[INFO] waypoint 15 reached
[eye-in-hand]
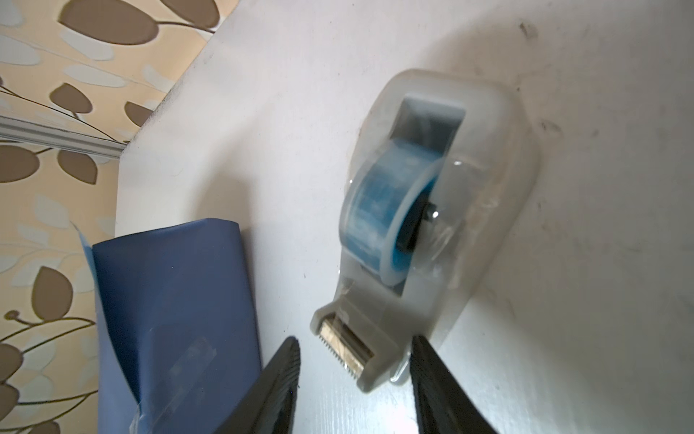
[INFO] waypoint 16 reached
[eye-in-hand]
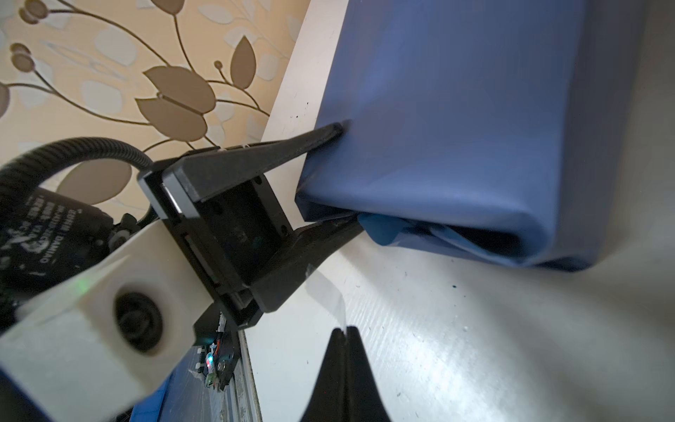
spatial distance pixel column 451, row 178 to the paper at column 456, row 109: 0.021 metres
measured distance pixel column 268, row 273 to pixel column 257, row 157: 0.059 metres
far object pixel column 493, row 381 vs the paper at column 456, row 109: pixel column 493, row 381
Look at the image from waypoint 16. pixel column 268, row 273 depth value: 0.130 metres
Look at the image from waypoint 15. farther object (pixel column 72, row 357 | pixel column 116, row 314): pixel column 72, row 357
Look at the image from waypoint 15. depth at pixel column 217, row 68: 0.296 metres
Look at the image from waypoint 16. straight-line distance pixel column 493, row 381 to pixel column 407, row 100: 0.126 metres
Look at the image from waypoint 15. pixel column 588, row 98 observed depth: 0.090 metres
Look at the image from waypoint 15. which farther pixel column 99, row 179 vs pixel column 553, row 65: pixel column 99, row 179
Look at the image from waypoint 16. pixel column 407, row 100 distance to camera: 0.089 metres
